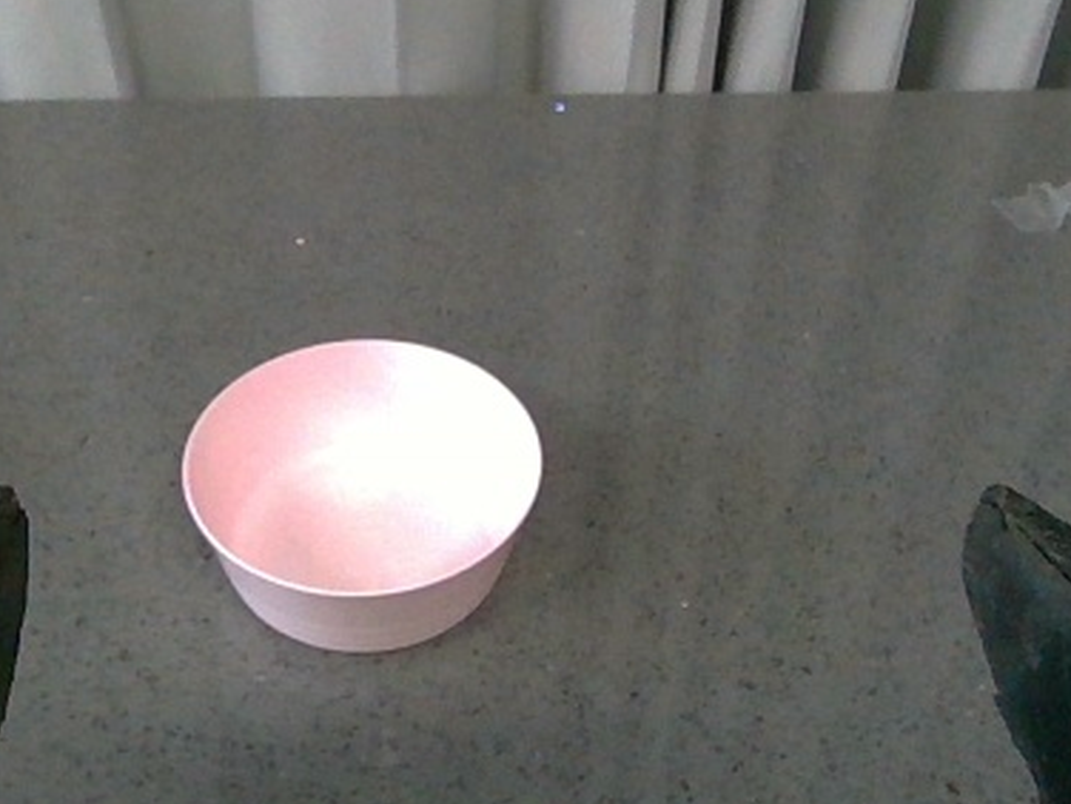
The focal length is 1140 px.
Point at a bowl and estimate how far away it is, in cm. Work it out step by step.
Location: (363, 494)
Endpoints: (279, 634), (423, 345)
Span in the image = sqrt((423 - 279)^2 + (634 - 345)^2) = 323 px
True span: about 12.0 cm
Depth = focal length * true span / span in the image = 1140 * 12.0 / 323 = 42.4 cm
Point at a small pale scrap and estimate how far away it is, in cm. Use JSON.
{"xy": [1046, 206], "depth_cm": 61.2}
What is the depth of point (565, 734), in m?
0.344
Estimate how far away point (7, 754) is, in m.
0.340
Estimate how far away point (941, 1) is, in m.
0.700
